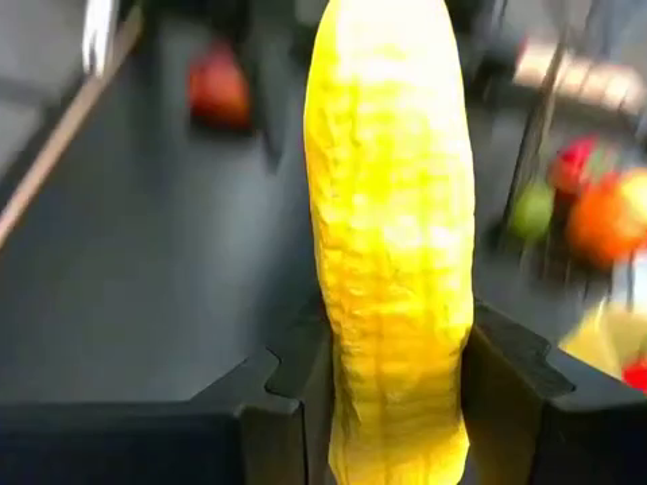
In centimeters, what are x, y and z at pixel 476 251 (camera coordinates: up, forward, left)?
(-0.8, 41.4, -14.8)

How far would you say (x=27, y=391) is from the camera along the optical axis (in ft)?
0.910

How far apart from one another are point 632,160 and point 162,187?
59.6 cm

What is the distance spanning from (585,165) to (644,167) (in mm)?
211

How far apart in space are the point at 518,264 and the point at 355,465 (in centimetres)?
37.4

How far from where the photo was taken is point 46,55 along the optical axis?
0.439m

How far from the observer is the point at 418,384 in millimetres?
84

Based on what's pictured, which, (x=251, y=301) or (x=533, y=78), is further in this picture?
(x=533, y=78)

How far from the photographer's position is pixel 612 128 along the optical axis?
0.601m

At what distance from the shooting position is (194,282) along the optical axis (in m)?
0.338

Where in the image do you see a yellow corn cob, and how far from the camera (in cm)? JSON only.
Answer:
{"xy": [390, 229], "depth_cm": 7.8}

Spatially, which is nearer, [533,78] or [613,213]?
[613,213]

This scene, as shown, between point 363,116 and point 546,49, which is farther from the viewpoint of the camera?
point 546,49

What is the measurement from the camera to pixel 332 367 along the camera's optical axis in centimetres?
8.7

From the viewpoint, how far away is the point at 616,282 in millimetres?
433

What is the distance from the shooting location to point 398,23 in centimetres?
7.7

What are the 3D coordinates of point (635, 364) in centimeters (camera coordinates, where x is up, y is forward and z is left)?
(-10.4, 34.9, -26.5)

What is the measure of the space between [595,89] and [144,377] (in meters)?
0.693
